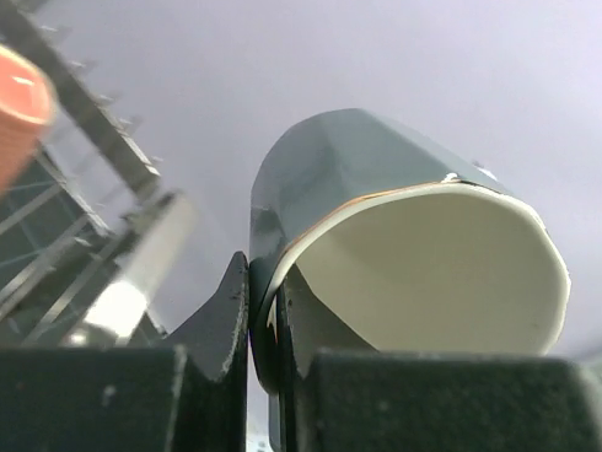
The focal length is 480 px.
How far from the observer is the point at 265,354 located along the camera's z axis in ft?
0.37

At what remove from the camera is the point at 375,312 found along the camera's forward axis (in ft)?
0.55

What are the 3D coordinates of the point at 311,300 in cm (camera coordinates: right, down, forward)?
(0.2, 1.6, 10.7)

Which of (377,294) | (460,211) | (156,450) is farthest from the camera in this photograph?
(377,294)

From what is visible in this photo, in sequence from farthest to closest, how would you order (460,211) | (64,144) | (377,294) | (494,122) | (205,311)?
(64,144) → (494,122) → (377,294) → (460,211) → (205,311)

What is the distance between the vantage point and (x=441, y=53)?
725 mm

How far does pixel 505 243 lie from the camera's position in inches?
5.58

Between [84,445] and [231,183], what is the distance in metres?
0.82

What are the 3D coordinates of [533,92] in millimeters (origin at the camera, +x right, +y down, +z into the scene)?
(340, -195, 713)

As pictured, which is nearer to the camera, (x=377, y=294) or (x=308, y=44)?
(x=377, y=294)

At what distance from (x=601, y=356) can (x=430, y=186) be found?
2.687ft

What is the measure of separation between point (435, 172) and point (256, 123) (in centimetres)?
71.6

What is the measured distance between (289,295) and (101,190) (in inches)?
34.21

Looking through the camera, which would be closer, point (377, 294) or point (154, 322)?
point (377, 294)

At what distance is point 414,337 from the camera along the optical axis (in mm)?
161

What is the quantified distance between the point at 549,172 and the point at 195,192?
22.60 inches

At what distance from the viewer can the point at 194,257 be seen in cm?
88.9

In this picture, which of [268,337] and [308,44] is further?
[308,44]

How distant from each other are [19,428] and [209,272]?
0.88 meters

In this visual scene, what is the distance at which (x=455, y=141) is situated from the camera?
75.1 centimetres

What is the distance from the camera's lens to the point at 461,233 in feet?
0.50

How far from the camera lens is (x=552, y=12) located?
26.95 inches

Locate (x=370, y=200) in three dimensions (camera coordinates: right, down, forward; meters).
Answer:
(0.015, -0.006, 0.110)
